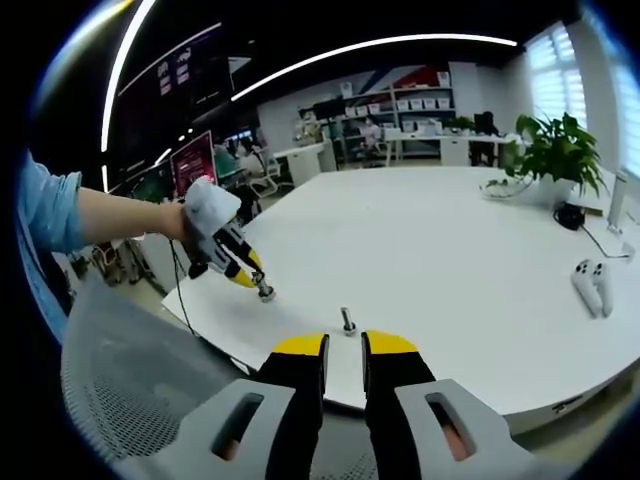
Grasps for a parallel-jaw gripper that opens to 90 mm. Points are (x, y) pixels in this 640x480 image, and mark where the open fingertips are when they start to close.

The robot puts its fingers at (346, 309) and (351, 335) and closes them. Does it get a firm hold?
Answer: Yes

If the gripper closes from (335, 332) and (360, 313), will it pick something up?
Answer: Yes

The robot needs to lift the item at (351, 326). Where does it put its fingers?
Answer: [[338, 326], [359, 320]]

